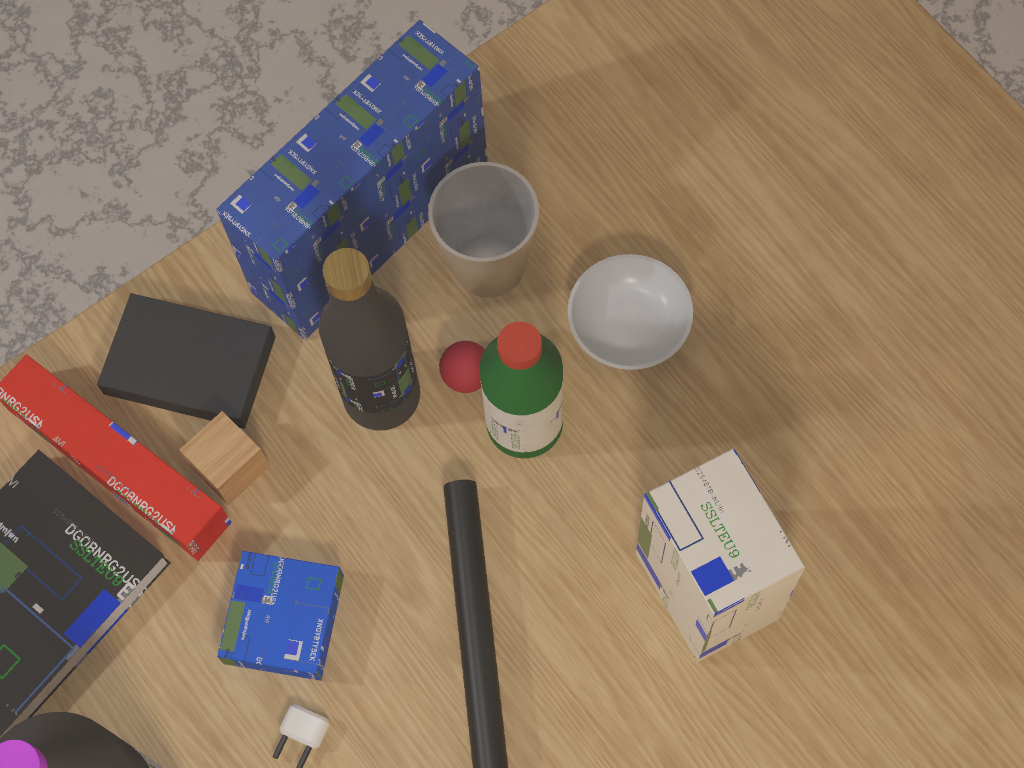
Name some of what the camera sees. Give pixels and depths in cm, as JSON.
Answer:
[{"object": "cup", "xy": [485, 226], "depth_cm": 137.0}]

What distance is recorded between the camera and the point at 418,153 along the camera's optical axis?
128.4 cm

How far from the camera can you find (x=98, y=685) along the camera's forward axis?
4.145 feet

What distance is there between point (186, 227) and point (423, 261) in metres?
0.77

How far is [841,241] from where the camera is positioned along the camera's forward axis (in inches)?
53.97

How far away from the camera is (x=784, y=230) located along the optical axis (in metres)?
1.38

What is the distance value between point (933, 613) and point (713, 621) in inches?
8.57

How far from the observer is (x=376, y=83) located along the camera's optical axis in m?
1.26

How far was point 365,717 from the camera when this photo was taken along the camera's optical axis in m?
1.25

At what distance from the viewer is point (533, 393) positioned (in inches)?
47.33

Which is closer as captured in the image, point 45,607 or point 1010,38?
point 45,607

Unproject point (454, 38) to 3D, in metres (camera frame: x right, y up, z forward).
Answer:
(-0.071, 0.426, 2.150)

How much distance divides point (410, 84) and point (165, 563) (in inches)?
15.58

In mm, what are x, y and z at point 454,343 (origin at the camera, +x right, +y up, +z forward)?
(-43, 31, 1317)

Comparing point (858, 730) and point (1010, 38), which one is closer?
point (858, 730)

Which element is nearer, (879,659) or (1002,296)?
(879,659)

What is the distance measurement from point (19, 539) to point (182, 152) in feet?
3.00

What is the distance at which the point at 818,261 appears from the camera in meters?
1.36
